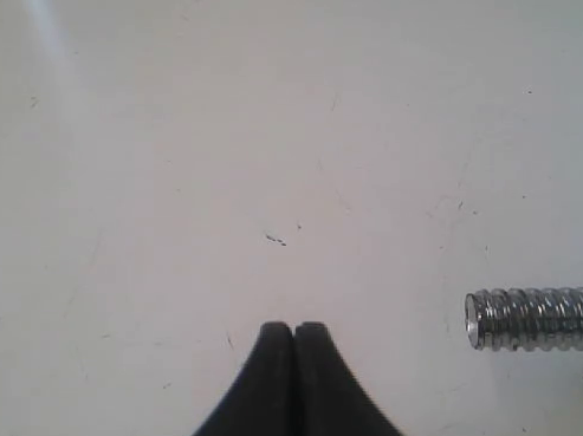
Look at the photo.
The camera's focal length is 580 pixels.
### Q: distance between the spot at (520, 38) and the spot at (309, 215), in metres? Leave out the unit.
0.270

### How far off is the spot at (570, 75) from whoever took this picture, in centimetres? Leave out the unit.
42.4

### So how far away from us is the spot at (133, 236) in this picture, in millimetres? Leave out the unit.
317

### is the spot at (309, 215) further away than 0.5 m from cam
No

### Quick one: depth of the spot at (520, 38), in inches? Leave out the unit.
18.6

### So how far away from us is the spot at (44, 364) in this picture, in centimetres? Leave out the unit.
25.6

